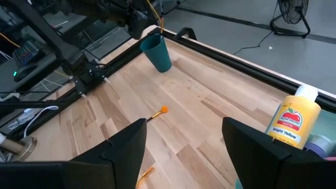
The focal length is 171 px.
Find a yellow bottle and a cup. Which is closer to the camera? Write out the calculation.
Yellow bottle: at (291, 120), depth ≈ 24.7 cm
Cup: at (157, 52), depth ≈ 52.1 cm
Compare the depths: 24.7 < 52.1
Answer: yellow bottle
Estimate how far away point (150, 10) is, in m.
2.53
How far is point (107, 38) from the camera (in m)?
3.42
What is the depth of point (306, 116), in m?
0.25
